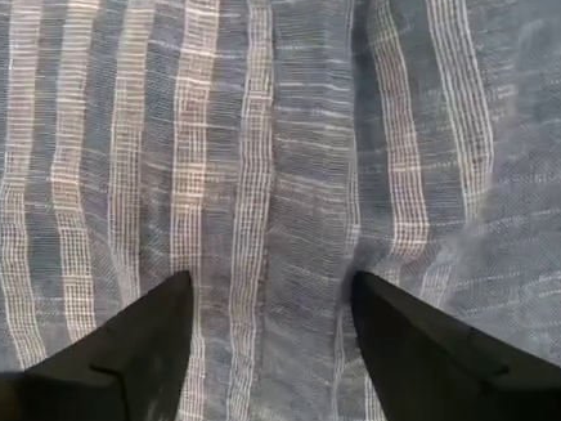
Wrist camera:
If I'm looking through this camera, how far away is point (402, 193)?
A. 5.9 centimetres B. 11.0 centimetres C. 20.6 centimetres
B.

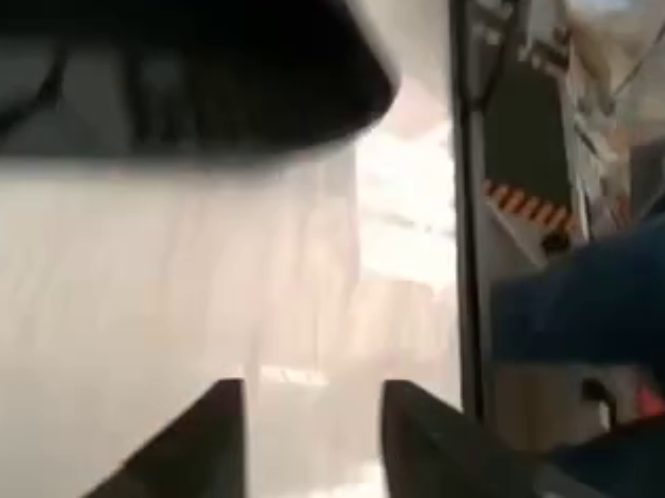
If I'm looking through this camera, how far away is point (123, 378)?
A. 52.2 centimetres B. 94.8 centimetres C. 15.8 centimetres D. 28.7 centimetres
C.

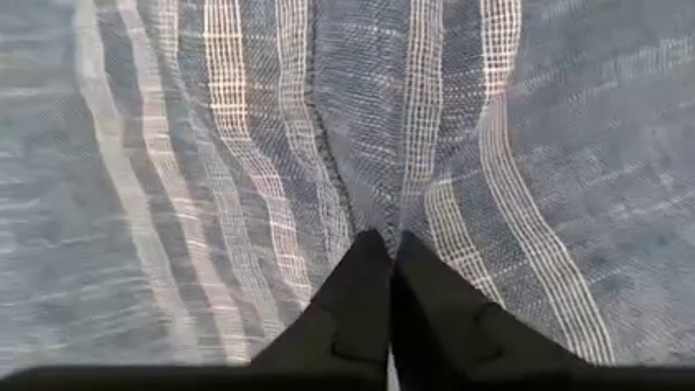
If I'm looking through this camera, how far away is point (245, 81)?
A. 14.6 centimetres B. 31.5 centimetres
A.

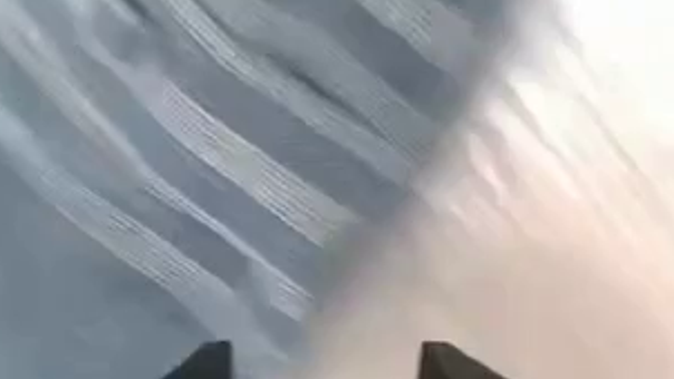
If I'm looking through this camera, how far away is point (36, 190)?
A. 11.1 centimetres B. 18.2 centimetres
B.

